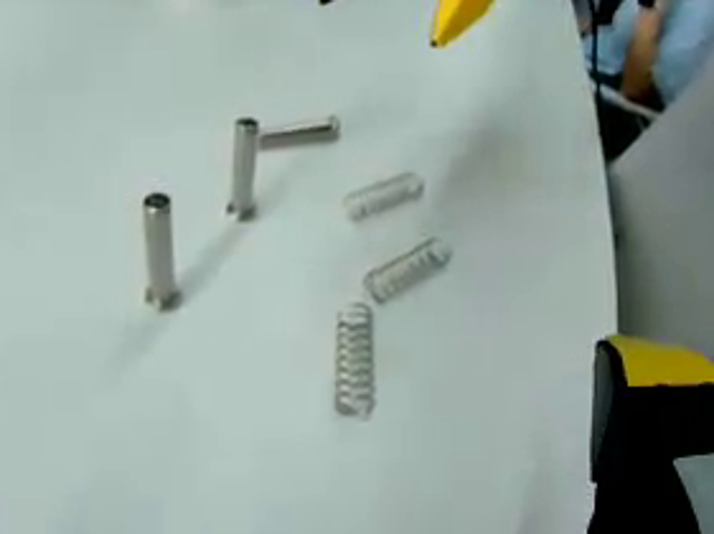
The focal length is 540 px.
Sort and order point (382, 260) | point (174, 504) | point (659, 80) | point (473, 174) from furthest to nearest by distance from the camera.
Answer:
1. point (659, 80)
2. point (473, 174)
3. point (382, 260)
4. point (174, 504)

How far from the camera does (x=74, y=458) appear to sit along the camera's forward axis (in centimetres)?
17.5

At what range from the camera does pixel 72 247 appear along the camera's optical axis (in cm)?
24.8

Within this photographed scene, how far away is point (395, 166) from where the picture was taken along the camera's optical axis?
36.3cm

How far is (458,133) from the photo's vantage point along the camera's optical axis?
413 millimetres

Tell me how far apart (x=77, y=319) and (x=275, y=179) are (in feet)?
0.503

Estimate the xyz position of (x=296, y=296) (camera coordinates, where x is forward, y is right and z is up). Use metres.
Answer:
(0.262, -0.029, -0.014)

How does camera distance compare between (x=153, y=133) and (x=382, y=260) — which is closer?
(x=382, y=260)

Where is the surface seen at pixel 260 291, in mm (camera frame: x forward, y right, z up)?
(259, -46, -12)

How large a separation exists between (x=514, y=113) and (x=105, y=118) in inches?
13.63

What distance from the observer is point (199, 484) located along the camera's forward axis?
183mm

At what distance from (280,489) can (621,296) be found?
10.50 inches

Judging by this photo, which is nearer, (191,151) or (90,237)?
(90,237)

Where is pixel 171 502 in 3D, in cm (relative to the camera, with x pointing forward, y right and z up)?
(17.5, -6.1, -8.9)

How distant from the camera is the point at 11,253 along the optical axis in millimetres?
234

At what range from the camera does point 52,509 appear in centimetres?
15.7

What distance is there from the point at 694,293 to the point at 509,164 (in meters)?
0.174

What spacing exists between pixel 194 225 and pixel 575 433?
22.1cm

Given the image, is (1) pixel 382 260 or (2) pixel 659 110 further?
(2) pixel 659 110

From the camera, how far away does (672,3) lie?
93.4 cm

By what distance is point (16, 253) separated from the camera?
0.236m

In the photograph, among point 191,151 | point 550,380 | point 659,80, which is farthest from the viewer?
point 659,80

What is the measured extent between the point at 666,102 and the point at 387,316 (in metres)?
1.048
